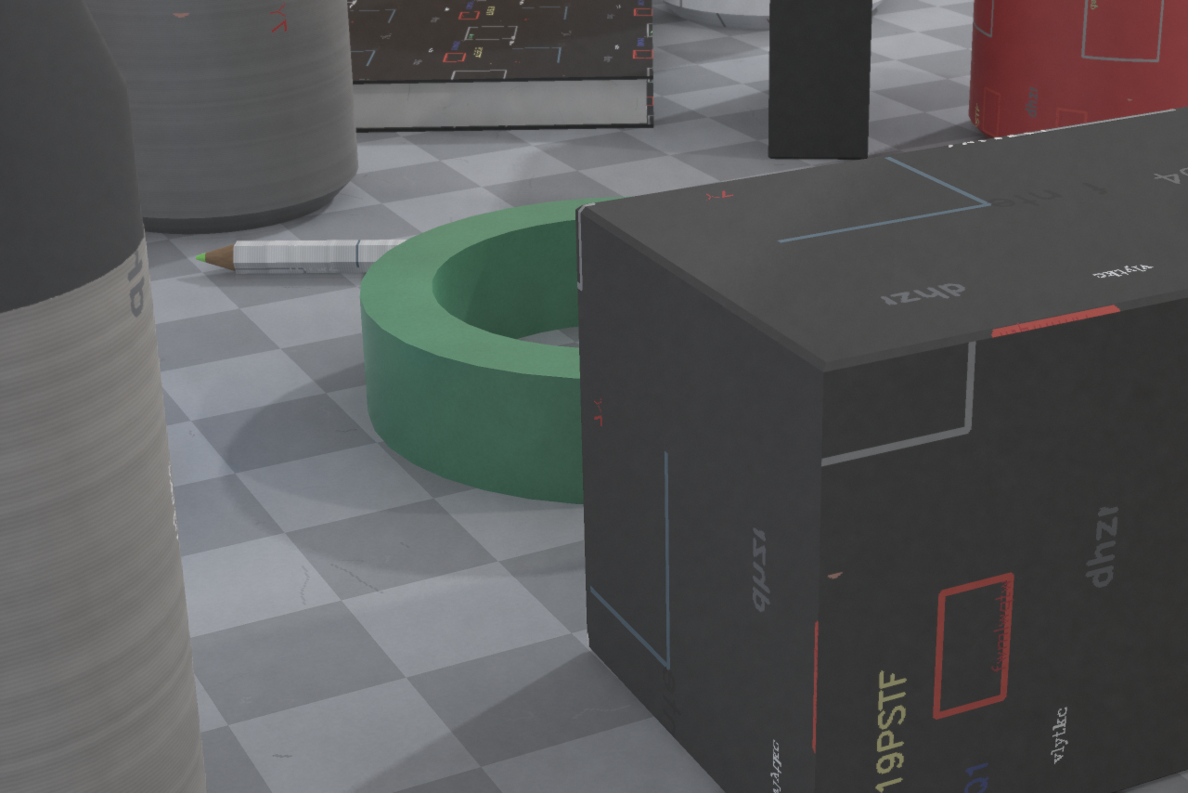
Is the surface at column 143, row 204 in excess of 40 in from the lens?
no
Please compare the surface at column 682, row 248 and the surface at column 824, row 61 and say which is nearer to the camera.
surface at column 682, row 248
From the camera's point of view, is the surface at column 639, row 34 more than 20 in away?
yes
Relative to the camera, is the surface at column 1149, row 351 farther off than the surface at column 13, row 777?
yes
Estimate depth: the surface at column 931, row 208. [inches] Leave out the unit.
11.4
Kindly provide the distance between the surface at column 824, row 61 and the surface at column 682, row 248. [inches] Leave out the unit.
11.3
